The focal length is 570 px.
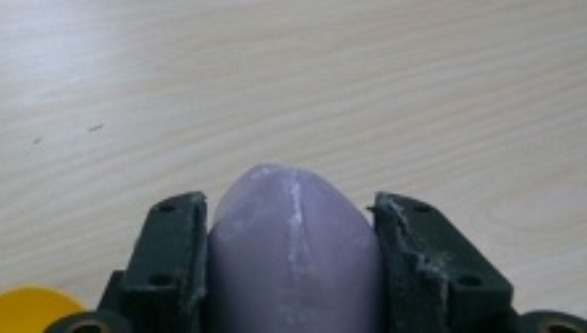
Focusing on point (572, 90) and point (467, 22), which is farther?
point (467, 22)

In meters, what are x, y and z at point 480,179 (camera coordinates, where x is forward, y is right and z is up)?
(0.337, 0.106, -0.008)

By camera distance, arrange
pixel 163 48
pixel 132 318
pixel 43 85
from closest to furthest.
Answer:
pixel 132 318 < pixel 43 85 < pixel 163 48

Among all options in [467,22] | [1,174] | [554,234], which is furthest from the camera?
[467,22]

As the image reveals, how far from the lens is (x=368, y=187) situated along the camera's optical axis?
322 millimetres

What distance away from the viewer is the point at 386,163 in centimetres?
33.6

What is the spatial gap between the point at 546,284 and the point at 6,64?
13.32 inches

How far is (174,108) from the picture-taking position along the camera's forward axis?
1.125 ft

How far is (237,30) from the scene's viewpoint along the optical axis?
1.315 ft

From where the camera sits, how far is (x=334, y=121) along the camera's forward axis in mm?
353

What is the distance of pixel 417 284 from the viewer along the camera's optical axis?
8.3cm

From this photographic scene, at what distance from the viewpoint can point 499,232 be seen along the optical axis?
31.3 cm

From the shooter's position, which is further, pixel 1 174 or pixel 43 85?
pixel 43 85

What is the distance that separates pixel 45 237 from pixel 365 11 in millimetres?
280

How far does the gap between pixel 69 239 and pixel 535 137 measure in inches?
11.07

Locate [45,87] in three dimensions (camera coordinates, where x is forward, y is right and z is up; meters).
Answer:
(0.341, -0.153, 0.049)

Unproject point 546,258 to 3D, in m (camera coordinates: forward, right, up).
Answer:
(0.306, 0.131, -0.048)

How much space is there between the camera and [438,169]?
1.108 ft

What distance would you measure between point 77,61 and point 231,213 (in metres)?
0.305

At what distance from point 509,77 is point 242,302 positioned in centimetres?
36.1

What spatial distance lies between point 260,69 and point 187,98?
5.5cm

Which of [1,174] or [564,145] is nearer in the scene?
[1,174]

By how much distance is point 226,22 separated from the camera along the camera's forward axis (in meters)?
0.405
